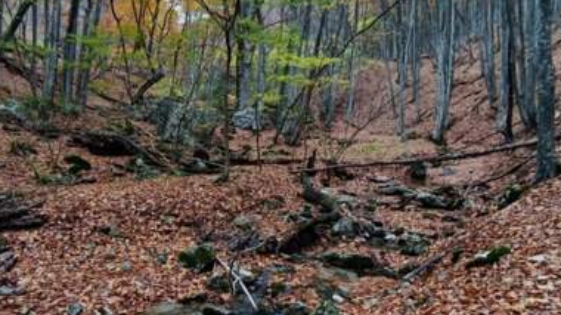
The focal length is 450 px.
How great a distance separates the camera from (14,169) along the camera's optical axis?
931cm

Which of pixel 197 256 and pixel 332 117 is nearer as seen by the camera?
pixel 197 256

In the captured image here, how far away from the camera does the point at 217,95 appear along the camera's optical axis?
16.0 metres

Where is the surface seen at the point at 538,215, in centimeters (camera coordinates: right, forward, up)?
(359, 646, -81)

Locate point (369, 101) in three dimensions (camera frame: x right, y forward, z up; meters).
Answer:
(6.02, 31.22, 3.79)

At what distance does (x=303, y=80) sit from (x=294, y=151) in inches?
185

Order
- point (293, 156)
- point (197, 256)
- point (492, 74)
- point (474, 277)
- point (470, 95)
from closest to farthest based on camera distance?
point (474, 277) → point (197, 256) → point (293, 156) → point (492, 74) → point (470, 95)

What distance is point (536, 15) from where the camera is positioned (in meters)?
7.62

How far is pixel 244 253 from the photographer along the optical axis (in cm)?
702

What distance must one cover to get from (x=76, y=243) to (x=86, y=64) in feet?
26.7

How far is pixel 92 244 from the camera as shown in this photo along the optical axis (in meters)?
6.74

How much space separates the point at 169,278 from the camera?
238 inches

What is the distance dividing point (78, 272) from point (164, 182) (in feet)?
11.3

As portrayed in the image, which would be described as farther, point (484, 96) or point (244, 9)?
point (484, 96)

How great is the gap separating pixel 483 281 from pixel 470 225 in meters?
3.27

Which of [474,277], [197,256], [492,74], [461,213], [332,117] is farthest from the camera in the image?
[332,117]

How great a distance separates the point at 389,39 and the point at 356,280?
30.6 m

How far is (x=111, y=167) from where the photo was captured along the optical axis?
10.6m

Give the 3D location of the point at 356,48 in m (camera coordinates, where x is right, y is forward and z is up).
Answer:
(4.45, 27.23, 6.45)

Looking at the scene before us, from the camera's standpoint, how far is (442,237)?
7862mm

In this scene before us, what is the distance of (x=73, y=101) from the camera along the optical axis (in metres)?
16.2

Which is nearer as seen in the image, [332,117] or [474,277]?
[474,277]

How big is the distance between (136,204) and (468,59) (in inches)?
1028
